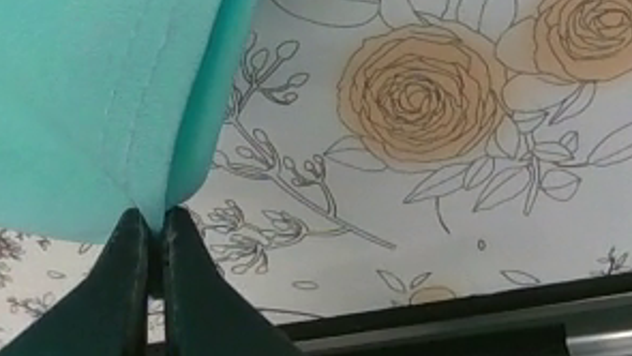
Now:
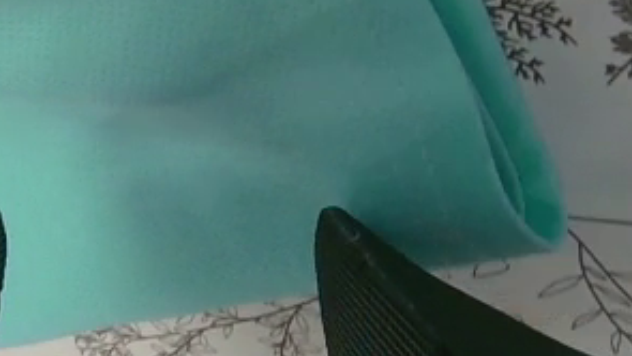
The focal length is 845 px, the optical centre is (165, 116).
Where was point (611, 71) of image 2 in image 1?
out of view
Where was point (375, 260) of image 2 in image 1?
on the gripper
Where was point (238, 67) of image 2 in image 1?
out of view
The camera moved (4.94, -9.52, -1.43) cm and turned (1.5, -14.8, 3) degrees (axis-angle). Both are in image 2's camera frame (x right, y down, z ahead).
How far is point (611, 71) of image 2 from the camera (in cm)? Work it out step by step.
Match in image 1: out of view, so can't triangulate
Depth by eye: about 12.6 cm
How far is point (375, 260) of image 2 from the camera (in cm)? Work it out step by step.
Match in image 1: it moves with the camera, so can't triangulate
Depth by eye: about 11.4 cm
